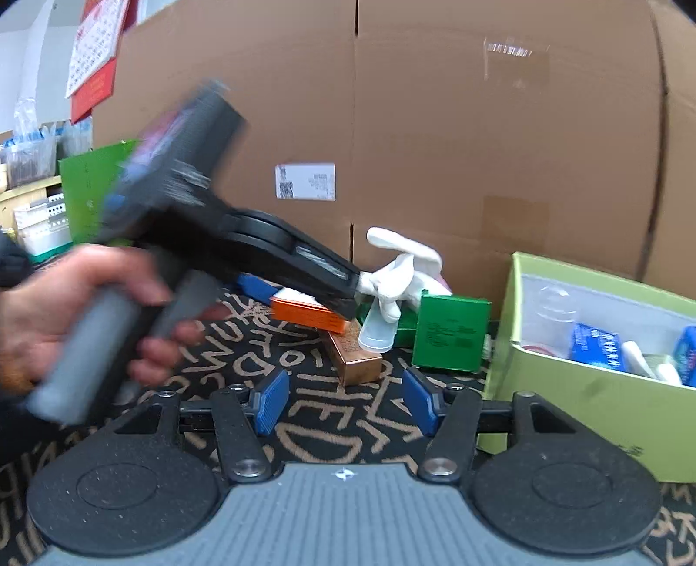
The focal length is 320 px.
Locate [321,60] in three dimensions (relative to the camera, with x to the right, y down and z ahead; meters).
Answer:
(-0.024, -0.254, 0.284)

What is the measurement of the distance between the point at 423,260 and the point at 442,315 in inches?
2.23

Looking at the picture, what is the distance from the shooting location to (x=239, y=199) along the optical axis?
399 millimetres

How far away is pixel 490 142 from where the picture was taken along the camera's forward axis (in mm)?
260

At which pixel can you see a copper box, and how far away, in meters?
(355,358), 0.238 meters

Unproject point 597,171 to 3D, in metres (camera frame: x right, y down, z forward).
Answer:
(0.245, -0.119, 0.223)

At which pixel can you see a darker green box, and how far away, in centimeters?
(87,186), 41.9 centimeters

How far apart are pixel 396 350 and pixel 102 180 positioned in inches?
20.45

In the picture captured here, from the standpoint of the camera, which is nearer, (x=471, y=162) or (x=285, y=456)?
(x=285, y=456)

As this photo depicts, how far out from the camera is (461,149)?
0.901 feet

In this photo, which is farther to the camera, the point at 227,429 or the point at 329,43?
the point at 329,43

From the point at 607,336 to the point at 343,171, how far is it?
313 millimetres

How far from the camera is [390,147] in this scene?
30.1 cm

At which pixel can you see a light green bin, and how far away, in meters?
(578, 400), 0.134 meters

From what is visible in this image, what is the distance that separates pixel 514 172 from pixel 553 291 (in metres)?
0.119

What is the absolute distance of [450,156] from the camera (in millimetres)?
282

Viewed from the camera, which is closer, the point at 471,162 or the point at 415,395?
the point at 415,395

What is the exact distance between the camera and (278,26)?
0.279 metres

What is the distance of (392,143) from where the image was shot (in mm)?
298

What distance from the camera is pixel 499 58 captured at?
219 millimetres
